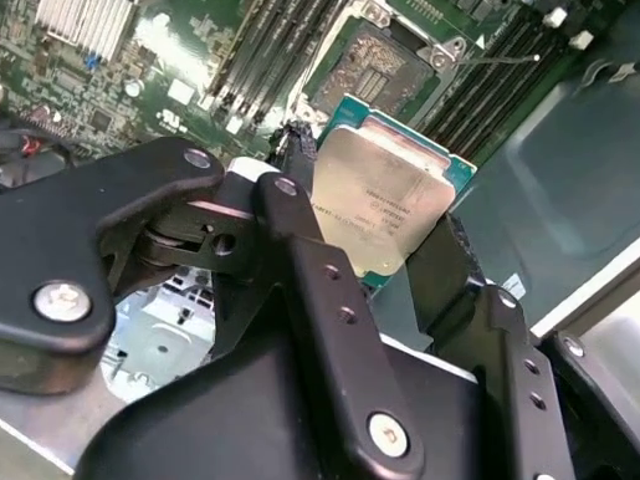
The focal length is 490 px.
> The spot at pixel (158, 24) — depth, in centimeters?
28.1
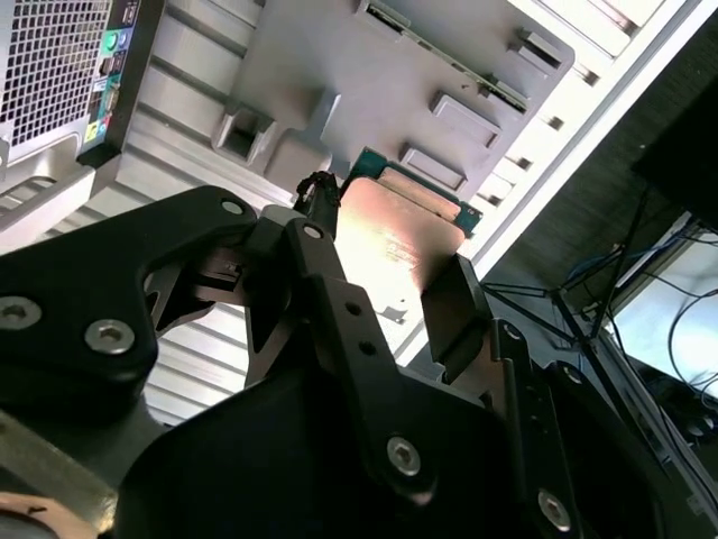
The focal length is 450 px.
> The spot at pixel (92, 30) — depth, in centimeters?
26.8
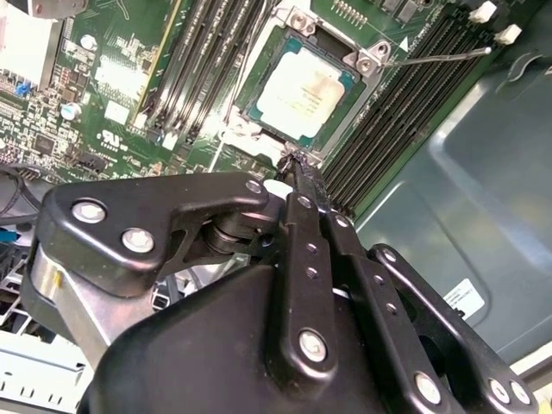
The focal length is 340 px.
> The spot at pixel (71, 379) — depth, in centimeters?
23.6
